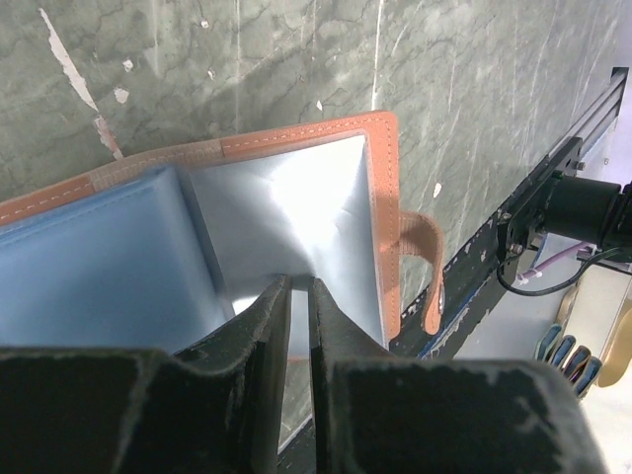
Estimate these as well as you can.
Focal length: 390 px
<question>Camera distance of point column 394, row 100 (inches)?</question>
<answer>~7.9 in</answer>
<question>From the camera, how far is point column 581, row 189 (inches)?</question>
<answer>~14.9 in</answer>
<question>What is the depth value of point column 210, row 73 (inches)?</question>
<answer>~5.1 in</answer>
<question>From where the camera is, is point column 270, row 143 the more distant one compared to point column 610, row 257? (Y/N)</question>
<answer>N</answer>
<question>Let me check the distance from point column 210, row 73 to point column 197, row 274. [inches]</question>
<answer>~2.7 in</answer>
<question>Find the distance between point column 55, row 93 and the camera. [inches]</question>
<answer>~4.0 in</answer>
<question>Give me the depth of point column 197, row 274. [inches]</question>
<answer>~5.5 in</answer>
